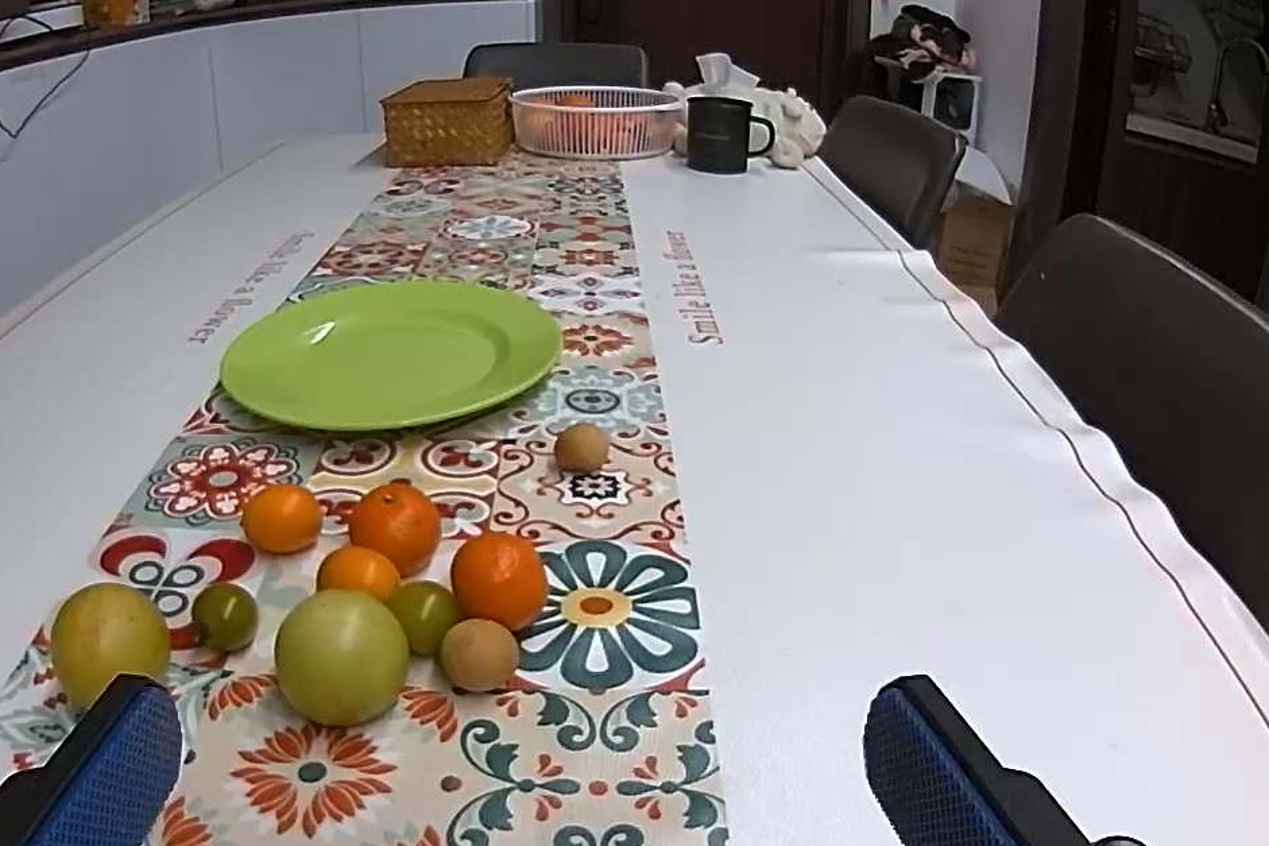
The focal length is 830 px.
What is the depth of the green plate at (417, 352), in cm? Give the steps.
True span ~ 21.8 cm
Edge pixels: (221, 373), (560, 337)
Span in pixels = sqrt((560 - 221)**2 + (373 - 337)**2) = 341 px
Distance = focal length * true span / span in pixels = 830 * 21.8 / 341 = 53.1 cm
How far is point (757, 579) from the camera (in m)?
0.355
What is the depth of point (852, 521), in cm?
39.1
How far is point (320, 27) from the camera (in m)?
1.983
